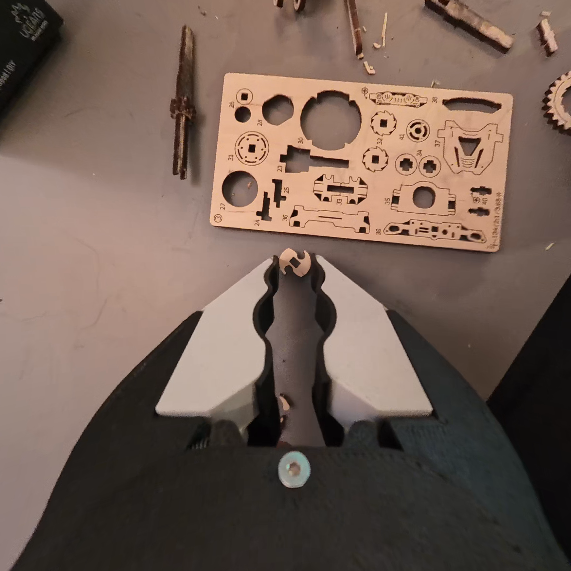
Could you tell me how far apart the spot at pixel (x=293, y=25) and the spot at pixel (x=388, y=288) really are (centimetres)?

About 16.8 centimetres.

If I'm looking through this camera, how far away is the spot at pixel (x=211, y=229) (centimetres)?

About 16.5 centimetres.

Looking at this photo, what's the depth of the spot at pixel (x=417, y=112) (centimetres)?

About 14.9 centimetres.

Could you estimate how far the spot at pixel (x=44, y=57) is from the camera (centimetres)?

About 17.4 centimetres.

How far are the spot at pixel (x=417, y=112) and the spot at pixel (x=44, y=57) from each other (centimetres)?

About 23.3 centimetres.

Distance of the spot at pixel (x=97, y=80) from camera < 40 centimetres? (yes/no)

Yes.

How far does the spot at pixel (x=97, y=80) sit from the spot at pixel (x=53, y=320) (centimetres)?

About 15.3 centimetres.

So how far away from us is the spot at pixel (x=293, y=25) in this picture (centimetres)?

About 16.0 centimetres.

